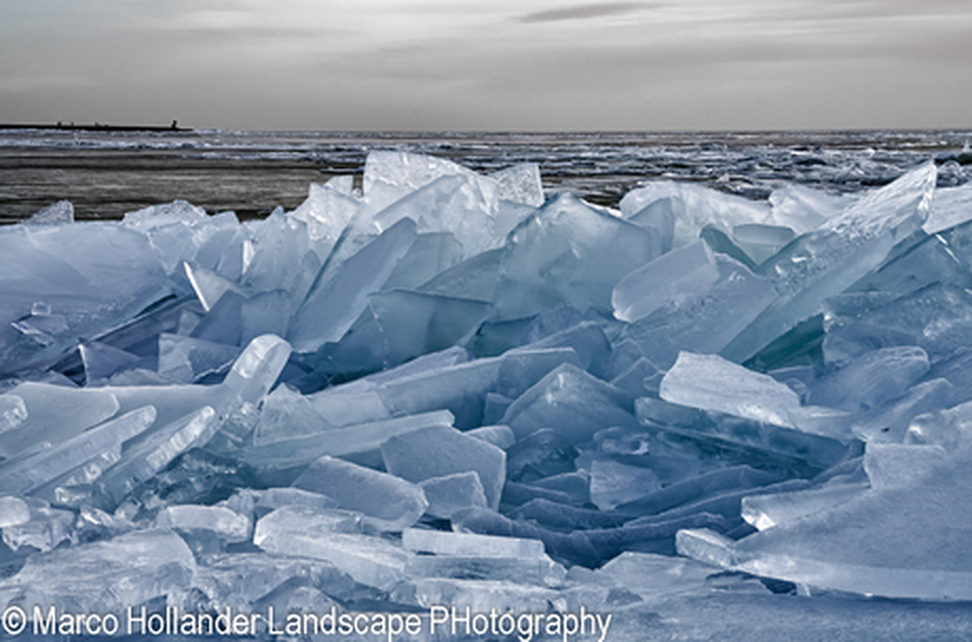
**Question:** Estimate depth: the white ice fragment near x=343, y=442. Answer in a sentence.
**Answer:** The camera depth at the white ice fragment near x=343, y=442 is 10.1ft.

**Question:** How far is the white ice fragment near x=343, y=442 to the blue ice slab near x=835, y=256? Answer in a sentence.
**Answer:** The segment joining the white ice fragment near x=343, y=442 and the blue ice slab near x=835, y=256 has a length of 4.7ft.

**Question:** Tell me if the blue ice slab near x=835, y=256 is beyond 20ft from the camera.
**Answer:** No.

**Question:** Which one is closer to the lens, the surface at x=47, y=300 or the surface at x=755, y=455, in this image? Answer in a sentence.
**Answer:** In the comparison between the surface at x=47, y=300 and the surface at x=755, y=455, the closer to the camera is the surface at x=755, y=455.

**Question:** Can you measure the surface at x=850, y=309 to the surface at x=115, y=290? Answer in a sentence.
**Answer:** The actual distance between the surface at x=850, y=309 and the surface at x=115, y=290 is close to 8.2ft.

